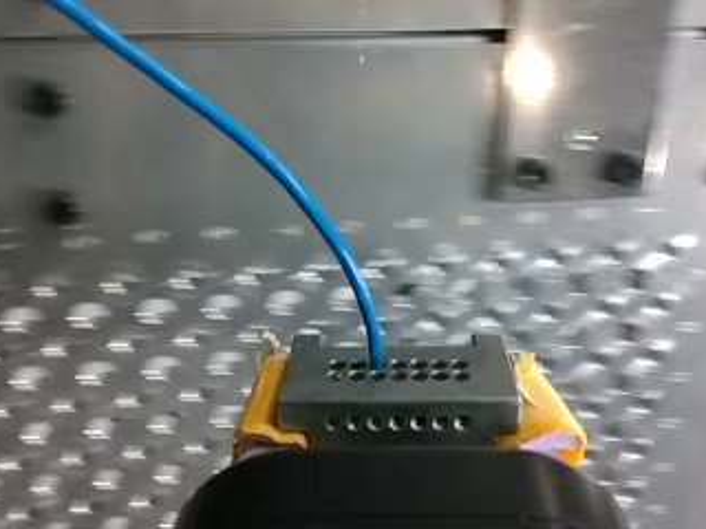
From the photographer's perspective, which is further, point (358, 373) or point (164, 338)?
point (164, 338)

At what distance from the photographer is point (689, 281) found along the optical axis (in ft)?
0.75

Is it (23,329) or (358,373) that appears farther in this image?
(23,329)

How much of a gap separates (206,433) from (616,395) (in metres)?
0.15

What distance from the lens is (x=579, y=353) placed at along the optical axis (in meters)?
0.23

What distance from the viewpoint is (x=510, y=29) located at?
0.642 ft

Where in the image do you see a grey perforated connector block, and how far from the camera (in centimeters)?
(398, 391), 11.2 centimeters

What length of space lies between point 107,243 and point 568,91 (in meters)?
0.15

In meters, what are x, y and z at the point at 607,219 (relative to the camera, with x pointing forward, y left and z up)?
(0.218, -0.085, 0.015)

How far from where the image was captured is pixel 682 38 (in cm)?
20.1

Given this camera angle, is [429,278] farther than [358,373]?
Yes

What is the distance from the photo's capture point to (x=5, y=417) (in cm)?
22.0

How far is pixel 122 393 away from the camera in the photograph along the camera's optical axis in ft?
0.72

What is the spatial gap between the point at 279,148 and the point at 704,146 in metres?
0.14

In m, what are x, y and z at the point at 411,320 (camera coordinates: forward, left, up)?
(0.223, -0.020, -0.019)

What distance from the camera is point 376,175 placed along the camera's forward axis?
8.12 inches

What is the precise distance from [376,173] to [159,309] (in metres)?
0.08

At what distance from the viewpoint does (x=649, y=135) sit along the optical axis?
0.21 meters
